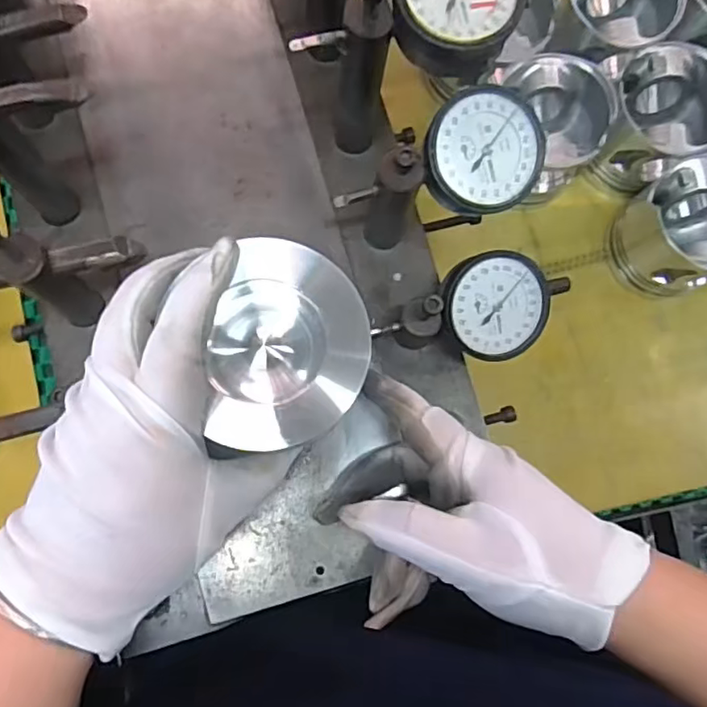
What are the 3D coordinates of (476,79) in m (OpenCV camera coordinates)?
(0.095, -0.210, 0.467)

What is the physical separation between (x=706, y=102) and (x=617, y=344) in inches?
7.61

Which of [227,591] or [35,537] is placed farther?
[227,591]

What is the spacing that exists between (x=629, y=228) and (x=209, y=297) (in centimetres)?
38.0

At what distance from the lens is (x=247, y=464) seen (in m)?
0.246

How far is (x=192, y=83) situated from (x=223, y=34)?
35 millimetres

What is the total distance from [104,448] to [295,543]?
122 mm

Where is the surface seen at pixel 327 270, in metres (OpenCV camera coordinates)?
(-0.011, -0.033, 0.240)

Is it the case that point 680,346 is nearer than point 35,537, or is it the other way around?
point 35,537

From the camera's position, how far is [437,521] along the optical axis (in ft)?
0.738

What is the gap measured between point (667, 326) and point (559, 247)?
114mm

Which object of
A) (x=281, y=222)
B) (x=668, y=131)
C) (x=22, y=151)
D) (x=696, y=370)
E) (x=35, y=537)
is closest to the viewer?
(x=35, y=537)

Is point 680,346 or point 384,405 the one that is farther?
point 680,346

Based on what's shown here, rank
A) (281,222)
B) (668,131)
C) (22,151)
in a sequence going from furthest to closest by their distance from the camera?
(668,131)
(281,222)
(22,151)

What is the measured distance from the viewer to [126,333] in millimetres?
222

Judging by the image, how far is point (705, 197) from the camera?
46.5cm

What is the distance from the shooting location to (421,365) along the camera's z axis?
325mm

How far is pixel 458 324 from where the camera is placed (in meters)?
0.298

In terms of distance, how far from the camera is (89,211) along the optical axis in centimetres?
32.6

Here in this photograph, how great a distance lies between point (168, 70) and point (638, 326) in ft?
1.337

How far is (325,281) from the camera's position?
240mm

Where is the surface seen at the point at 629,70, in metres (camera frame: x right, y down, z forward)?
(0.212, -0.216, 0.471)

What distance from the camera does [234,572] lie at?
0.939 feet
